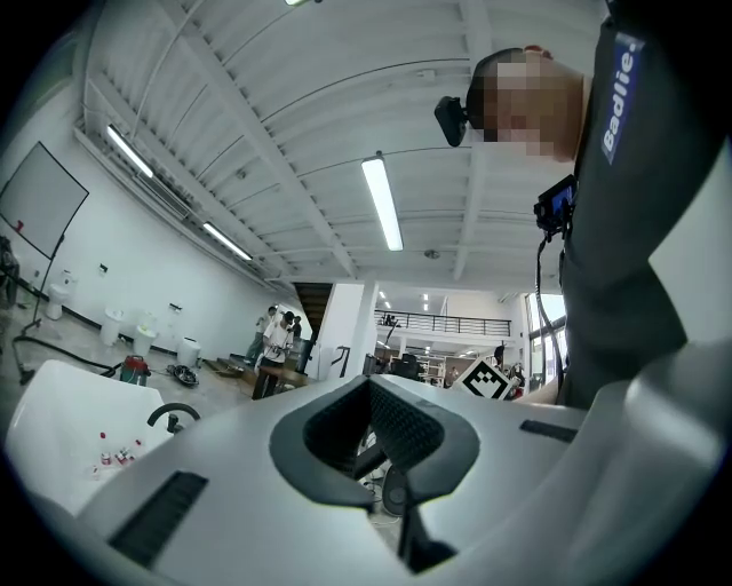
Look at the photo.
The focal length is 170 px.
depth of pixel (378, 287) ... 3.45 m
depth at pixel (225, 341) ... 3.93 m
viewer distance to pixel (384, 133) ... 1.23 m
